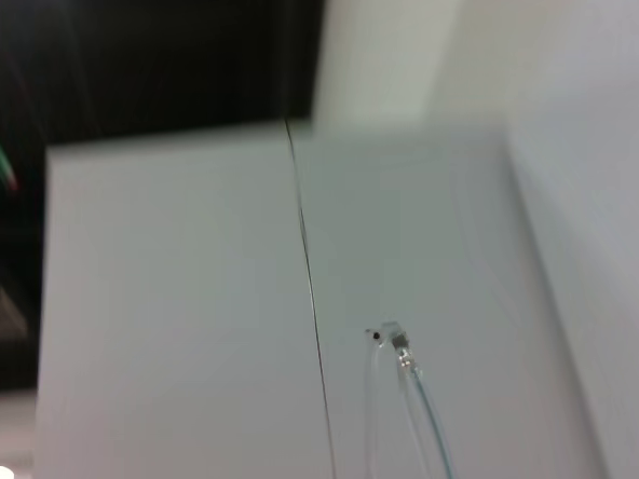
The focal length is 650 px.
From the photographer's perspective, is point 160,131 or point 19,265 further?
point 19,265

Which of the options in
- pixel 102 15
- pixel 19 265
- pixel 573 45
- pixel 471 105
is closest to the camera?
pixel 573 45

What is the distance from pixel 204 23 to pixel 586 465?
3.002m

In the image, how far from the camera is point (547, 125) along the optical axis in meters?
0.978

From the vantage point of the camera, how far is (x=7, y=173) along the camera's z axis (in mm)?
3949

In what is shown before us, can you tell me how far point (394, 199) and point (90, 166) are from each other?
0.485 meters

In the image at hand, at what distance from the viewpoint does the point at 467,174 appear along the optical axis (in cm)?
110.5

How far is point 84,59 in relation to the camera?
3.373 m

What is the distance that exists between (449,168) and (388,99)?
3.544 feet

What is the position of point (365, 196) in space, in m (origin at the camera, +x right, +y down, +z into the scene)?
(0.075, -0.069, 1.062)

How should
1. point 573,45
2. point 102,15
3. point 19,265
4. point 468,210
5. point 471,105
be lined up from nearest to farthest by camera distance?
1. point 573,45
2. point 468,210
3. point 471,105
4. point 102,15
5. point 19,265

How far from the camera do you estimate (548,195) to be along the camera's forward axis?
39.25 inches

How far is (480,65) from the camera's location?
1450mm

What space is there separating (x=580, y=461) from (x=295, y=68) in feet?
8.903

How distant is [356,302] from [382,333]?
6.0 centimetres

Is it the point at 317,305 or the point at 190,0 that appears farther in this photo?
the point at 190,0

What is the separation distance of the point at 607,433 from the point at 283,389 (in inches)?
17.43

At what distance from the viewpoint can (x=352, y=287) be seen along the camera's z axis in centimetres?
98.8

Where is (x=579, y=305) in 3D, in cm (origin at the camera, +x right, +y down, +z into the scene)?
(37.1, 9.5, 94.2)

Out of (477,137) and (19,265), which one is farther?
(19,265)

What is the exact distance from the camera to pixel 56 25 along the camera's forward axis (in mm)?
3216

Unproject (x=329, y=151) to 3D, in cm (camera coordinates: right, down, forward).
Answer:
(1.7, -14.7, 109.1)

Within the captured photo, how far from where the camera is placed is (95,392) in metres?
0.877
